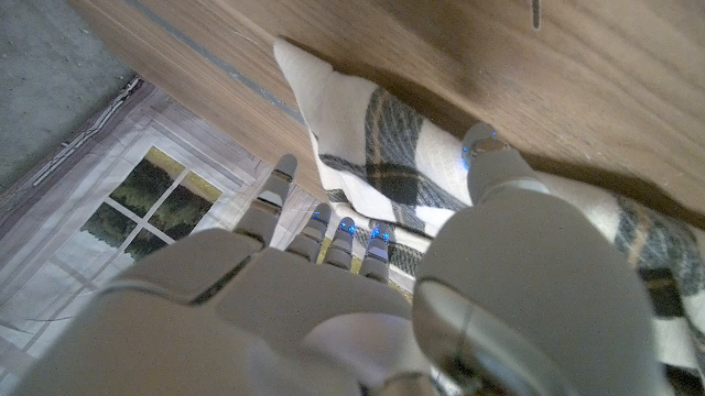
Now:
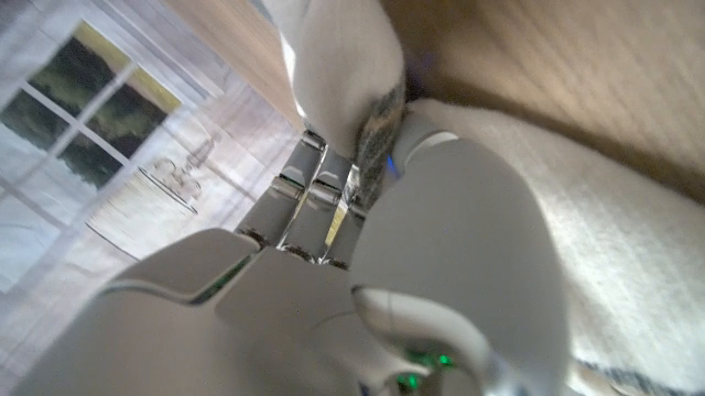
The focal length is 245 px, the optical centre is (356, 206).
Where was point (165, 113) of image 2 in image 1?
[211, 203]
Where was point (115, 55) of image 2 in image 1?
[173, 166]
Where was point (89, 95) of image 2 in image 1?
[154, 198]
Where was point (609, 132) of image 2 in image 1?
[514, 143]
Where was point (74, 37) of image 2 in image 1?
[144, 158]
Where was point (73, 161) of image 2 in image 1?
[136, 252]
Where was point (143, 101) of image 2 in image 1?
[193, 196]
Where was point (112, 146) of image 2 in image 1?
[167, 235]
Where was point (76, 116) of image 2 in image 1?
[143, 216]
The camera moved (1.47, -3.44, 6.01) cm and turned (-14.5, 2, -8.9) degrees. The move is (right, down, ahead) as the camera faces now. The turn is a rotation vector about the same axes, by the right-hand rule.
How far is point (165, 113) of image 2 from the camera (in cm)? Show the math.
In image 1: (211, 203)
Lens distortion: small, but non-square pixels can throw off triangulation
Estimated depth: about 40.4 cm
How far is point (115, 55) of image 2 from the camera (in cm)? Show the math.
In image 1: (173, 166)
Lens distortion: small, but non-square pixels can throw off triangulation
Estimated depth: about 38.7 cm
